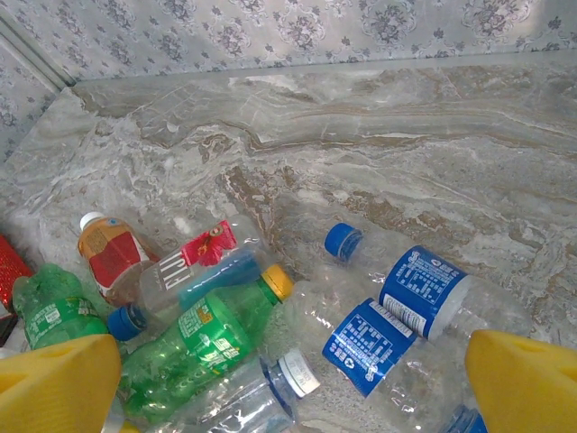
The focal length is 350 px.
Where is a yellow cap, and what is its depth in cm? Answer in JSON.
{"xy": [279, 282], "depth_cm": 28.9}
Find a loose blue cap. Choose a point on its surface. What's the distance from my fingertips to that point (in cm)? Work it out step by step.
Where the fingertips would meet: at (293, 350), depth ≈ 9.3 cm
Loose blue cap: at (343, 240), depth ≈ 29.7 cm
Forward = object depth - fingertip depth = 29.7 - 9.3 = 20.4 cm
Right of the fingertips ≈ 4.4 cm
Down from the fingertips ≈ -1.6 cm
Distance = √(forward² + right² + down²) = √(20.4² + 4.4² + (-1.6)²) = 20.9 cm
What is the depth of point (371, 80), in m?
0.437
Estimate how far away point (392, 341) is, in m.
0.227
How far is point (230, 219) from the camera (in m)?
0.333
